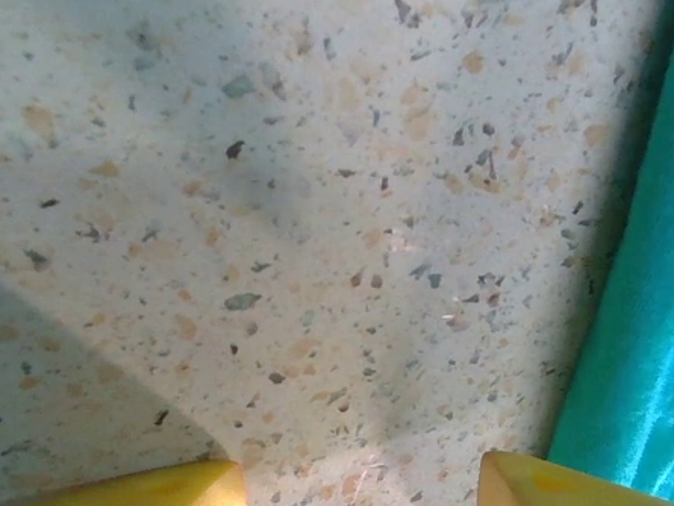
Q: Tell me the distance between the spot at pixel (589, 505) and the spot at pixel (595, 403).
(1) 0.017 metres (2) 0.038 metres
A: (2)
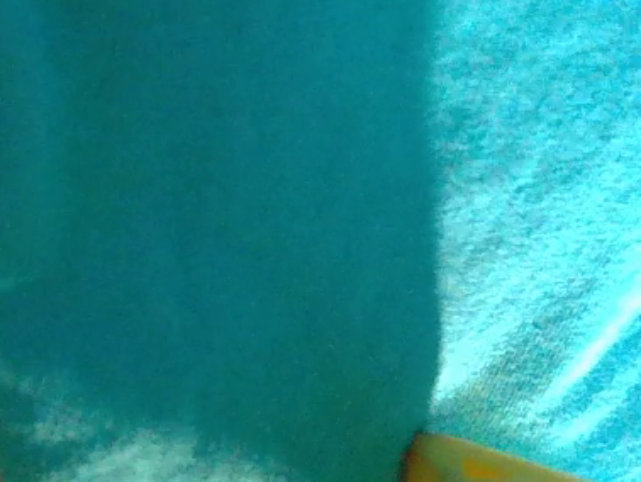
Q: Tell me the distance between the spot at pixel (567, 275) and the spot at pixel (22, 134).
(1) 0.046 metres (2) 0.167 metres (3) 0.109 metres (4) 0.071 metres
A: (4)
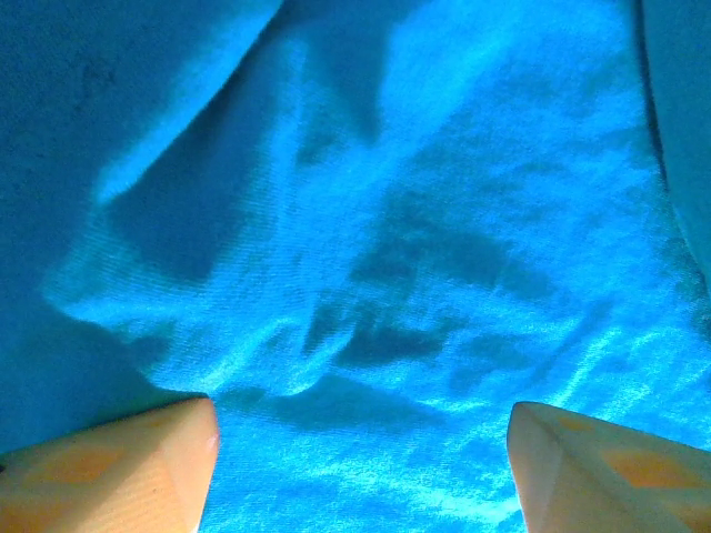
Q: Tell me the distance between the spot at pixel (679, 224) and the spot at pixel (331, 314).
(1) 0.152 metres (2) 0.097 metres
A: (2)
